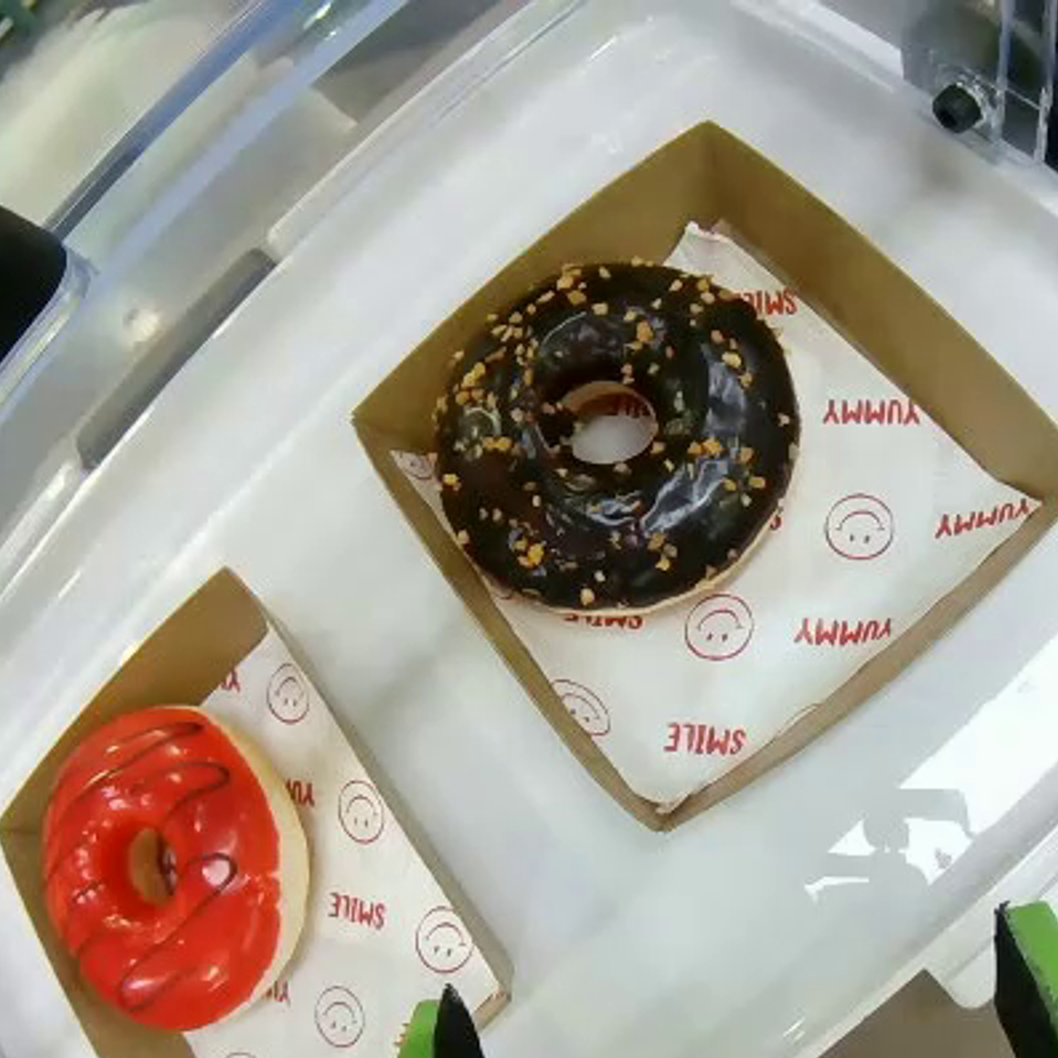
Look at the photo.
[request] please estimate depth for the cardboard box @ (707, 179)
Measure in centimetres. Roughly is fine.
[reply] 24
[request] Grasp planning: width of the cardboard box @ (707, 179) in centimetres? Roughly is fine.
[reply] 14
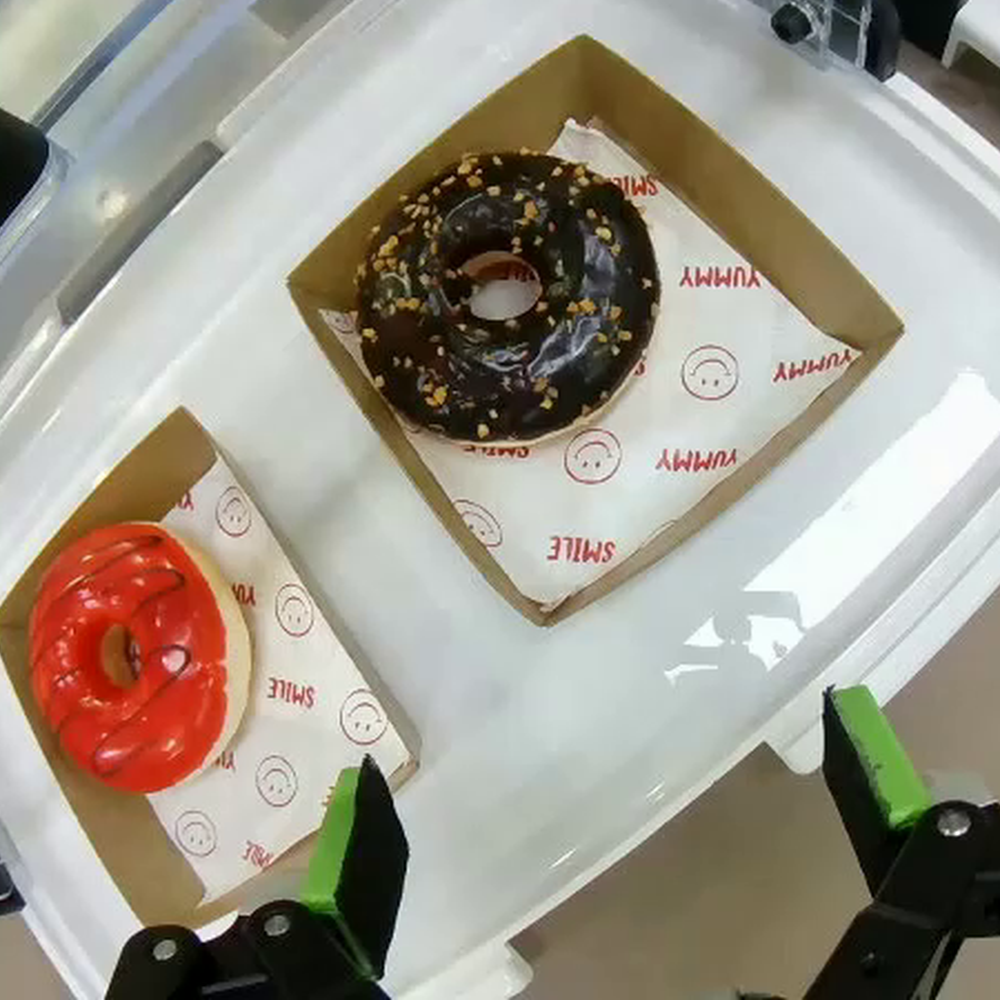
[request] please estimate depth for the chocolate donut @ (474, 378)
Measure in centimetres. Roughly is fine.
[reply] 22
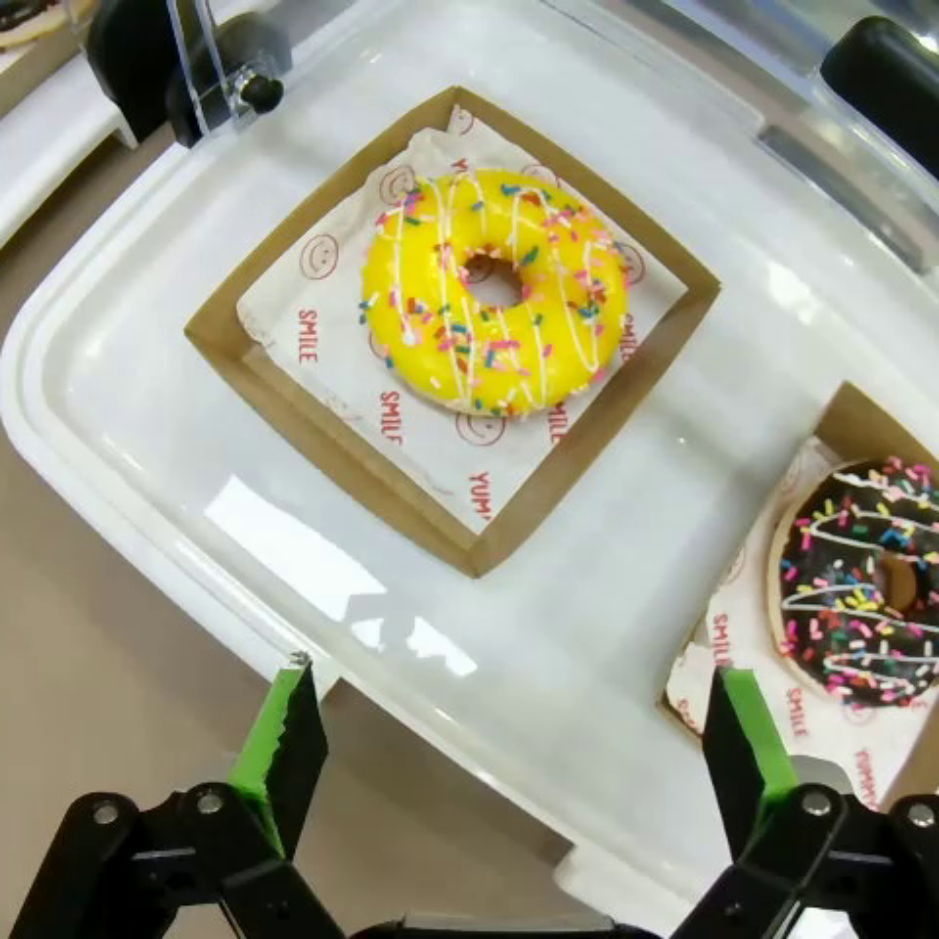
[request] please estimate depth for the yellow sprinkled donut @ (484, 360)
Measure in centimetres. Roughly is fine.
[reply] 23
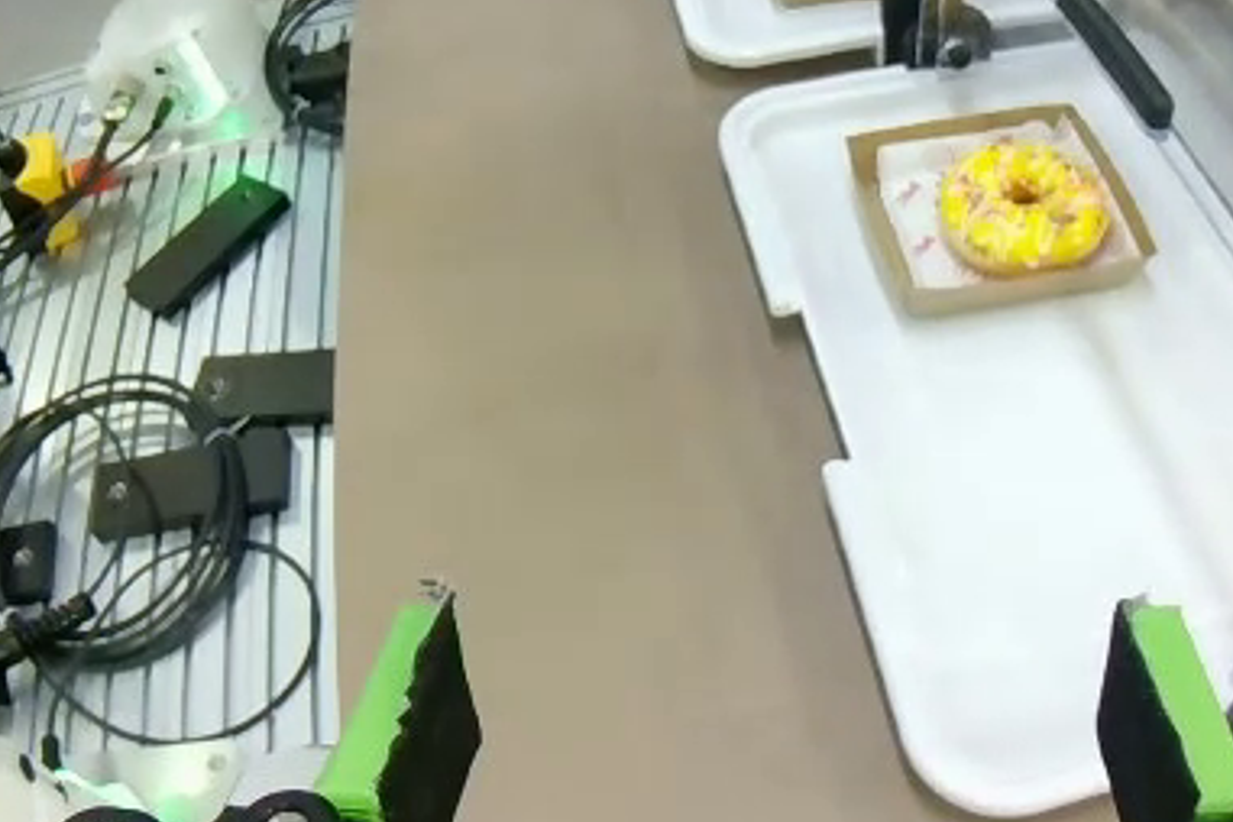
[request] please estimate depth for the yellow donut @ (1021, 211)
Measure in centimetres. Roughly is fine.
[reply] 62
